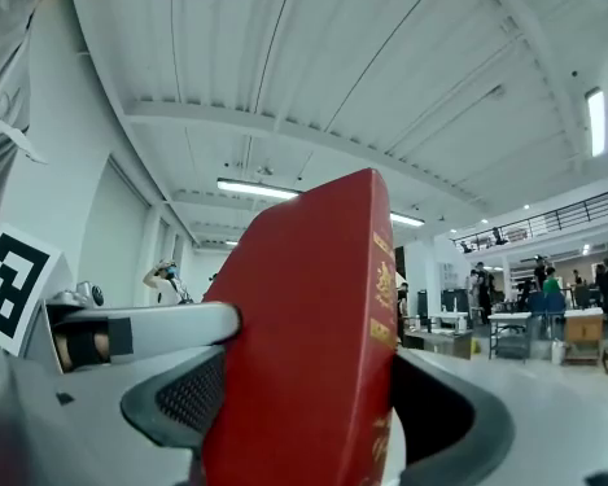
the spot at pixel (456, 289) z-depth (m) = 3.90
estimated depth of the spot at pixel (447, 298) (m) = 4.01
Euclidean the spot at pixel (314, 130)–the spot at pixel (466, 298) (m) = 4.82
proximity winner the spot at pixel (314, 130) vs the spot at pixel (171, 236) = spot at pixel (314, 130)
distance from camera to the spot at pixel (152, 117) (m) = 1.34
